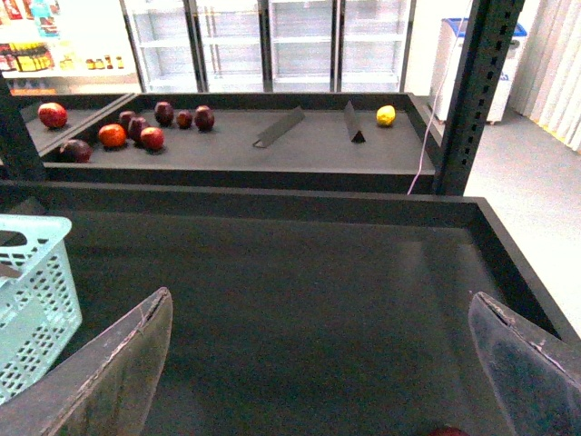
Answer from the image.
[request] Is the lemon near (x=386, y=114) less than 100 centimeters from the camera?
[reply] no
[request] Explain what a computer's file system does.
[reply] A file system organizes how data is stored, named and found on a storage device.
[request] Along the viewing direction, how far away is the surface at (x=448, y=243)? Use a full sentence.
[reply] The surface at (x=448, y=243) has a depth from the camera of 77.4 centimeters.
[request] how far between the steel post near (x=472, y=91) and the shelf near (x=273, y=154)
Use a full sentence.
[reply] Taking depth into account, the steel post near (x=472, y=91) and the shelf near (x=273, y=154) are 63.3 centimeters apart.
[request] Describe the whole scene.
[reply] Two gripper fingers reach in over a large, mostly empty black bin, with a pale green basket at its left side. Behind it, another dark bin holds several red and dark red round items and a yellow one. White shelving and a black perforated post stand further back.
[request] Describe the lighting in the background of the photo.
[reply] The background is very bright and looks washed out in places.
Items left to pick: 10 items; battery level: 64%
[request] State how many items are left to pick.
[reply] There are 10 items left to pick.
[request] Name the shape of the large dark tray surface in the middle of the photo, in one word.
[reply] Rectangular
